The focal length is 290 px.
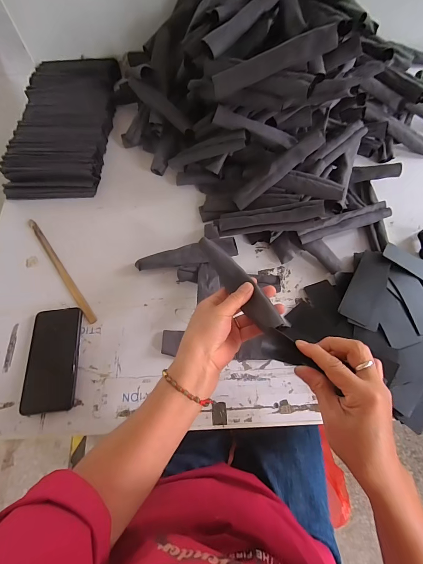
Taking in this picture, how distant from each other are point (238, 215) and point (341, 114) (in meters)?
0.31

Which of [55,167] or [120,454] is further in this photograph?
[55,167]

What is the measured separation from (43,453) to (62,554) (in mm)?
1114

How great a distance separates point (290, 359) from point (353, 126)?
1.606 ft

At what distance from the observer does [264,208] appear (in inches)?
20.99

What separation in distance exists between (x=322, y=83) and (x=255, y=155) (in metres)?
0.16

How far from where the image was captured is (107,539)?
27.3 cm

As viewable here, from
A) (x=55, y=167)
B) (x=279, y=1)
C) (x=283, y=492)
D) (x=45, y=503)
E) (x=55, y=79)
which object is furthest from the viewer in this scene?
(x=55, y=79)

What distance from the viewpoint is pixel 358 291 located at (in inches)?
18.24

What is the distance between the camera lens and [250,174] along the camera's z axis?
55.1cm

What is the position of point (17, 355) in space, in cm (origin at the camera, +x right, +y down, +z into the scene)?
(-32.3, 12.3, 47.9)

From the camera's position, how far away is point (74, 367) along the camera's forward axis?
1.523ft

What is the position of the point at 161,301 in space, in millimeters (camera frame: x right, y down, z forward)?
(-90, 35, 516)

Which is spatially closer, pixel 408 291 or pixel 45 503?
pixel 45 503

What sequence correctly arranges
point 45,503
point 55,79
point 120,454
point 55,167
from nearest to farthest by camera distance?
point 45,503
point 120,454
point 55,167
point 55,79

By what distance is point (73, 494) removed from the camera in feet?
0.87

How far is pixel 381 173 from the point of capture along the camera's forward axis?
566 mm

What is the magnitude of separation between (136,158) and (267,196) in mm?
324

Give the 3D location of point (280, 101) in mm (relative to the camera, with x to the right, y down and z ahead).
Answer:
(110, -288, 459)

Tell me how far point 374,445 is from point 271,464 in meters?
0.25

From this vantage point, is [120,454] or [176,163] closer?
[120,454]

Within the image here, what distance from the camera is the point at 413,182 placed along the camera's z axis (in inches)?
24.08

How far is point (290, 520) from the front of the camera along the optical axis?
1.239 ft
